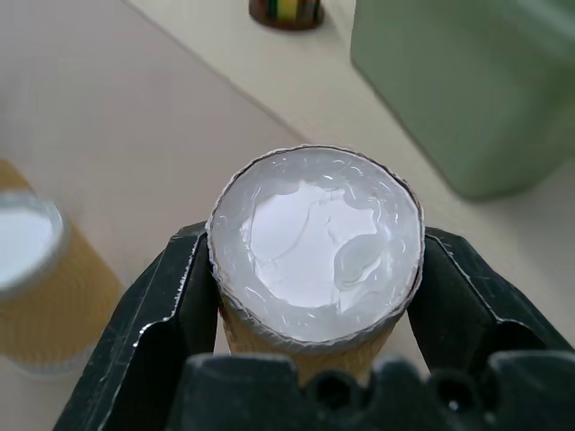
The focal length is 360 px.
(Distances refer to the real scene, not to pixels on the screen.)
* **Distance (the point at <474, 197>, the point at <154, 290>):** 0.274m
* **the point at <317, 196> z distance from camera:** 0.090m
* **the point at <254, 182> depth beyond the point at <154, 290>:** 0.029m
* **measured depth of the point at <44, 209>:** 0.140m
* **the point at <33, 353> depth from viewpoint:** 0.153m
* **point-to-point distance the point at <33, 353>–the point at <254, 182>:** 0.136m
